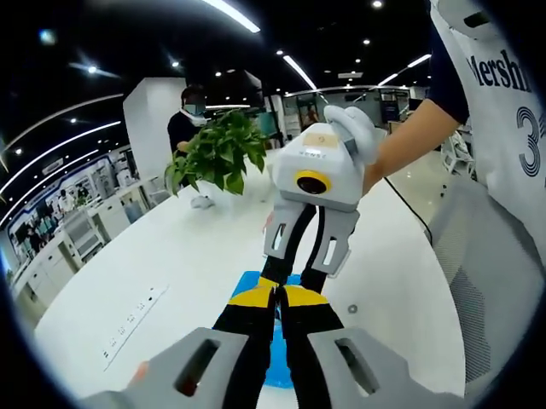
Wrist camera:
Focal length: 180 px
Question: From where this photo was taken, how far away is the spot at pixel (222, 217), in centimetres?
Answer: 59.9 cm

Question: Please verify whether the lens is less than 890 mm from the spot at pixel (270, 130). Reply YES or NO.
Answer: NO

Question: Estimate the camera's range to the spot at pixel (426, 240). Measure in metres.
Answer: 0.294 m

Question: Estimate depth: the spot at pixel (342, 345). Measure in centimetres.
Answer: 4.9 cm

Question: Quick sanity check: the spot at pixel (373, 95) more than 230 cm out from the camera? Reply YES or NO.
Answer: YES

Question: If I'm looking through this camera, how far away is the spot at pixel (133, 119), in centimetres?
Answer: 223.3 cm

